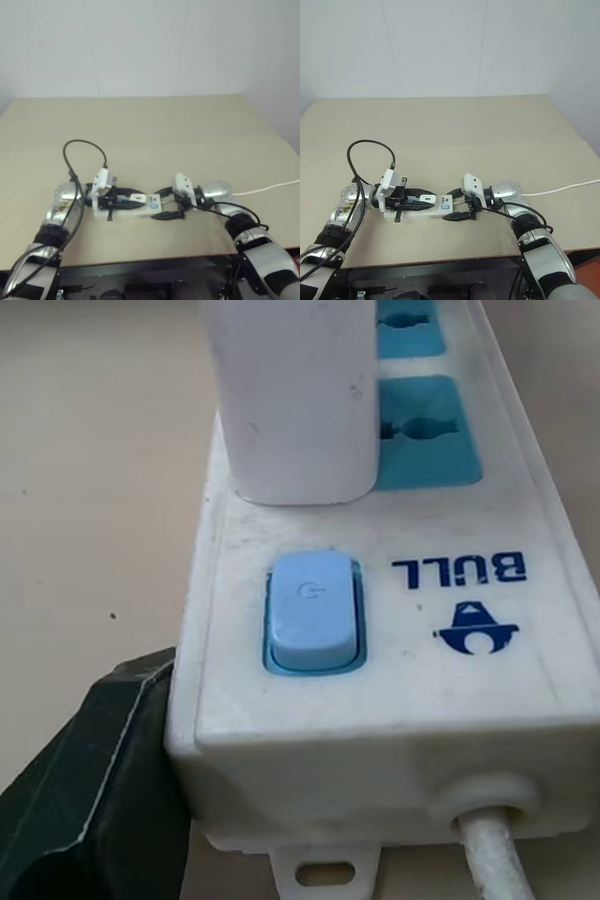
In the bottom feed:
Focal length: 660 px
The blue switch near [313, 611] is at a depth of 81 mm.
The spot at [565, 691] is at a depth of 73 mm.
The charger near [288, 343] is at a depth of 83 mm.
